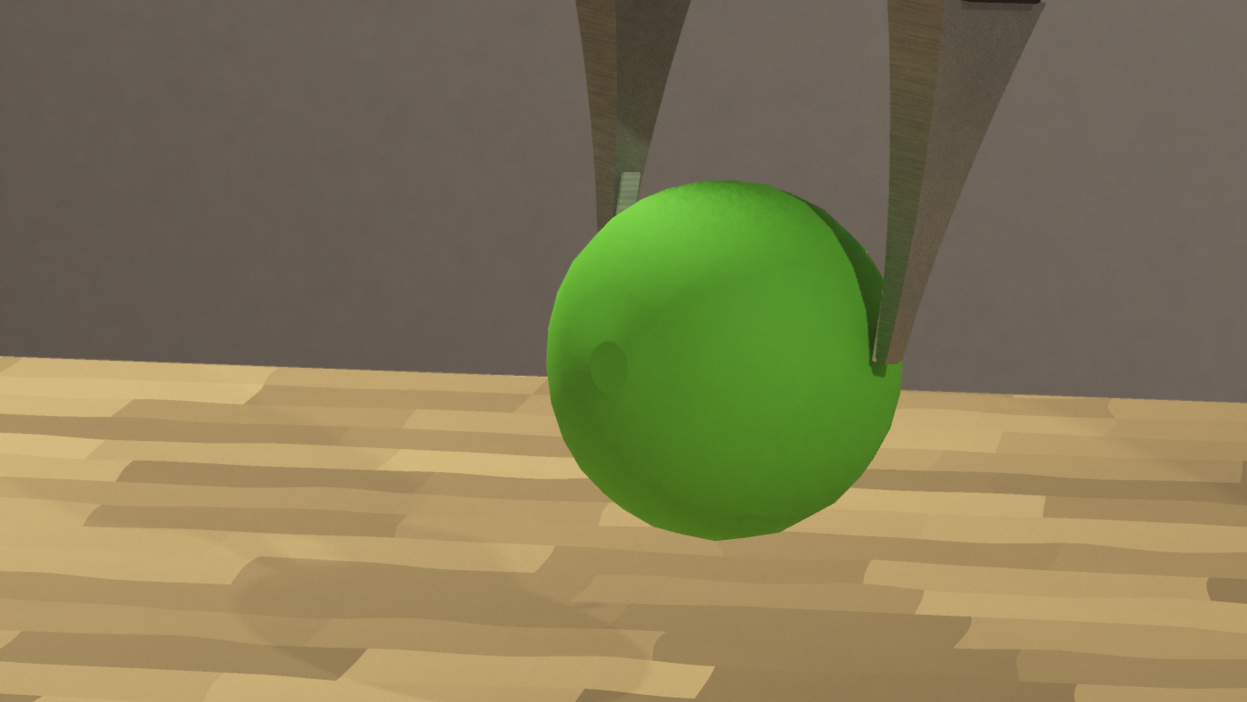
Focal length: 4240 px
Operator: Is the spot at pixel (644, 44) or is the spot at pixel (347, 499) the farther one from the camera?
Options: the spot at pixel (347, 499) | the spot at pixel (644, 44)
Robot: the spot at pixel (347, 499)
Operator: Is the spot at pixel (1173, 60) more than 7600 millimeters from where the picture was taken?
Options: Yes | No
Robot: No
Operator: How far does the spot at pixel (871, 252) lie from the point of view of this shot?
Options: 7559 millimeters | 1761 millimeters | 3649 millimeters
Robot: 3649 millimeters
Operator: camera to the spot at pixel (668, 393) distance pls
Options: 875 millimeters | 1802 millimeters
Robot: 875 millimeters
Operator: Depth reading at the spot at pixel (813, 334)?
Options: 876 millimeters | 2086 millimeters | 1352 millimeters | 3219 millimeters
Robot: 876 millimeters
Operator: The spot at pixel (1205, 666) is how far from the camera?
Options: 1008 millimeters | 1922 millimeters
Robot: 1008 millimeters
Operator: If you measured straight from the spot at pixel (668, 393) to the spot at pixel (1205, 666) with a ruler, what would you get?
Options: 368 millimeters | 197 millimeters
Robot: 197 millimeters
